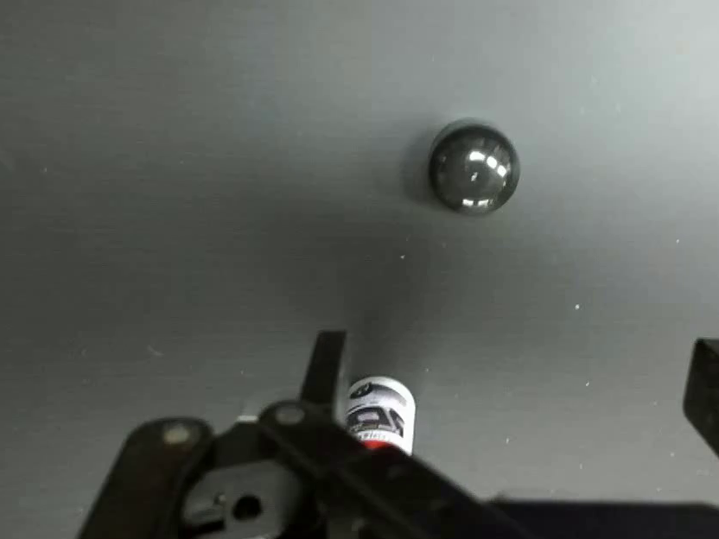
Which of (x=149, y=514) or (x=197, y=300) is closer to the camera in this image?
(x=149, y=514)

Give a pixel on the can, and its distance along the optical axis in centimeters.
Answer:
[384,408], 41.1 centimeters

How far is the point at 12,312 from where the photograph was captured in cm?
46.7

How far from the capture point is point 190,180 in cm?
41.9

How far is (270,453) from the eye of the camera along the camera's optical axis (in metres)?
0.11

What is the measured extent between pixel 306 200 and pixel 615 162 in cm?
19.6

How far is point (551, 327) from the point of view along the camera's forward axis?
16.64 inches

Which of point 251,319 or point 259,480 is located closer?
point 259,480

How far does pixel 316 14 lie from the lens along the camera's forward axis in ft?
1.24

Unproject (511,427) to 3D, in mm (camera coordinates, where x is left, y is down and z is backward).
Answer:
(-110, 115, -452)

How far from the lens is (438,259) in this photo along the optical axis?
416 mm

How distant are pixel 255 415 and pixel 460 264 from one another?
0.624ft

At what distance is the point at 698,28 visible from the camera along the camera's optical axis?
35.3 cm

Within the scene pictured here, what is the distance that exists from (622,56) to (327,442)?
1.109 feet

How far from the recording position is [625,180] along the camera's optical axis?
385 millimetres

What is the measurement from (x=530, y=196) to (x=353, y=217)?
0.11 meters

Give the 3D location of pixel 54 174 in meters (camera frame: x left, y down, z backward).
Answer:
(0.197, -0.062, -0.429)

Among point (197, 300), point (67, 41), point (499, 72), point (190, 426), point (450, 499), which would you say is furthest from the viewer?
point (197, 300)
